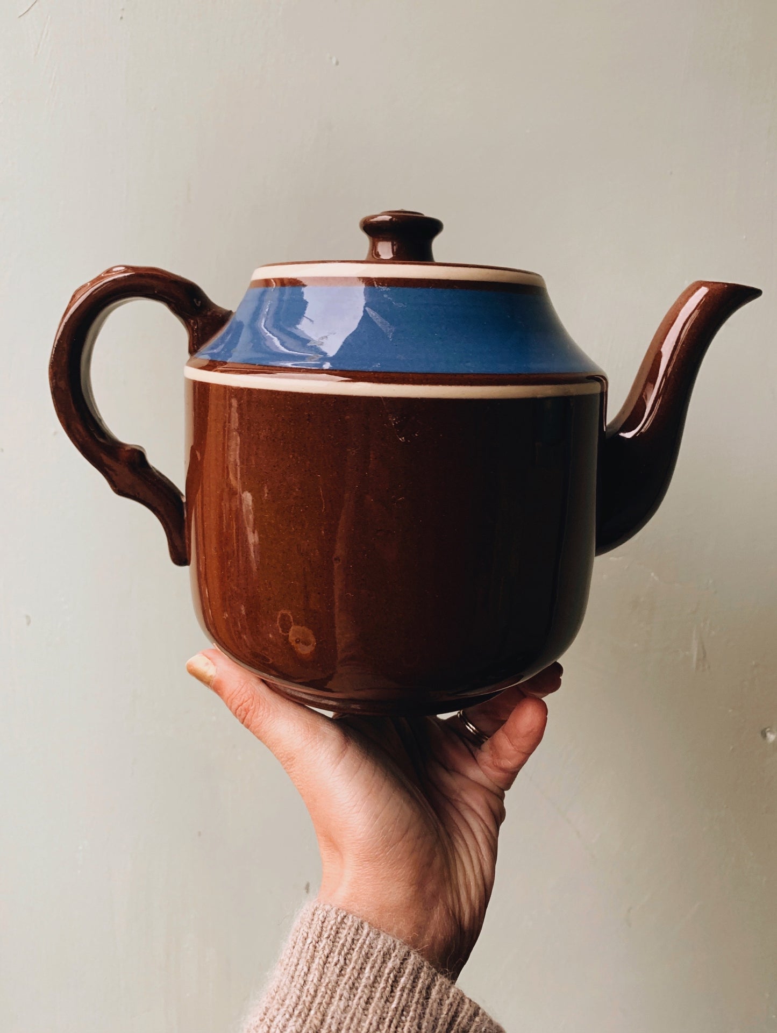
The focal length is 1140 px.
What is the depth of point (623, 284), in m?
0.565
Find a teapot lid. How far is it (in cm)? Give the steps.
Pixel: (394, 261)
Edge pixels: (253, 273), (539, 275)
Span in pixels = √((539 − 253)² + (275 − 273)²) = 286 px
Physical span ≈ 10.2 cm
Depth = focal length × physical span / span in pixels = 1140 × 10.2 / 286 = 40.7 cm
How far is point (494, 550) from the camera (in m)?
0.391
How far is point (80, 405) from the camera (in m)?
0.448
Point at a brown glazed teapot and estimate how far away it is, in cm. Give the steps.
Pixel: (392, 464)
Edge pixels: (71, 438), (671, 474)
Span in pixels = √((671 − 71)² + (474 − 438)²) = 601 px
Physical span ≈ 20.8 cm
Depth = focal length × physical span / span in pixels = 1140 × 20.8 / 601 = 39.5 cm
